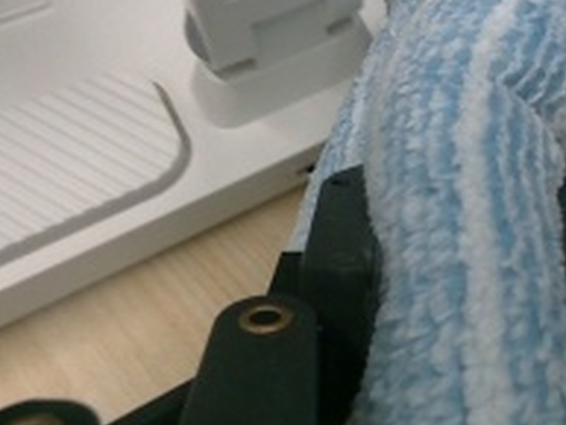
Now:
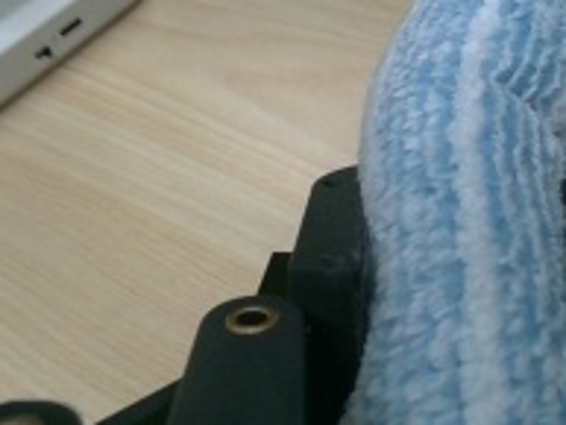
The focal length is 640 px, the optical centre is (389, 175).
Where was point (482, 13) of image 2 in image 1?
moved
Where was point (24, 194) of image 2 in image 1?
hidden
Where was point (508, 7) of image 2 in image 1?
moved
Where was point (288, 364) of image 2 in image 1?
on the gripper
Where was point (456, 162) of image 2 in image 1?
moved
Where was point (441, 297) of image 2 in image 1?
moved
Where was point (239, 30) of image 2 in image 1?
out of view
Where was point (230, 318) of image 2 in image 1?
on the gripper
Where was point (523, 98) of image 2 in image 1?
moved
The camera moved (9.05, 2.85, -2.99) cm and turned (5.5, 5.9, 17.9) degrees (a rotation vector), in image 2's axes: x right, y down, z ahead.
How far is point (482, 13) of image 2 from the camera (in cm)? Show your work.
In image 1: it moved, so can't triangulate
Depth by eye ≈ 9.1 cm
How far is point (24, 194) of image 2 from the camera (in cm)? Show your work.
In image 1: hidden, so can't triangulate
Depth by eye ≈ 18.7 cm
